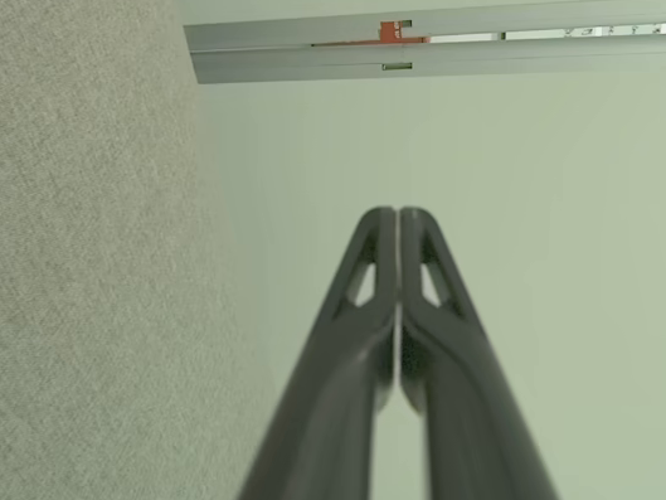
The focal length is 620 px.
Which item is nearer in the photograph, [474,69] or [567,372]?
[474,69]

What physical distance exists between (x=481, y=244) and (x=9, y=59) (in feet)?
2.24

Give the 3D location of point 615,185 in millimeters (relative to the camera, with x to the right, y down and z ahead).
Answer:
(353, -80, 743)

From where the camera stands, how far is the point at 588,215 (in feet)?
2.54

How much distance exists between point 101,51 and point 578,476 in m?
1.07

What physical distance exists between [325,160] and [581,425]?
612mm

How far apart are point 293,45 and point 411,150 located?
7.45 inches

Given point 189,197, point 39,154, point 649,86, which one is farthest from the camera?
point 649,86

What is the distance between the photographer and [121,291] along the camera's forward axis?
0.29 metres

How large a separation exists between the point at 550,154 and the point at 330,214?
11.49 inches

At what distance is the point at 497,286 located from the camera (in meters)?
0.85

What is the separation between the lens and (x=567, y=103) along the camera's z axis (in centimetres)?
69.2

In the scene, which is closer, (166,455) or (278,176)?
(166,455)

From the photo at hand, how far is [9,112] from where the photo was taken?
8.48 inches

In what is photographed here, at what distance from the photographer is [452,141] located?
73.9cm

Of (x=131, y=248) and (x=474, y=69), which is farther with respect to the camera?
(x=474, y=69)

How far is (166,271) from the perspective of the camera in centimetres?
34.3

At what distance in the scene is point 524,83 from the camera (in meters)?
0.69

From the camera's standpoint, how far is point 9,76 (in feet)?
0.70

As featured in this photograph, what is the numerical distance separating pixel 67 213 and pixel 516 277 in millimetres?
697

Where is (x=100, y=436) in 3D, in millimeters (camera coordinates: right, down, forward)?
(-98, 78, 273)

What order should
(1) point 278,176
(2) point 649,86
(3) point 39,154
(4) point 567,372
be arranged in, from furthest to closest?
1. (4) point 567,372
2. (1) point 278,176
3. (2) point 649,86
4. (3) point 39,154

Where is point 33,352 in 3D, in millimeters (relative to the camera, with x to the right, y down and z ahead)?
(-107, 36, 230)
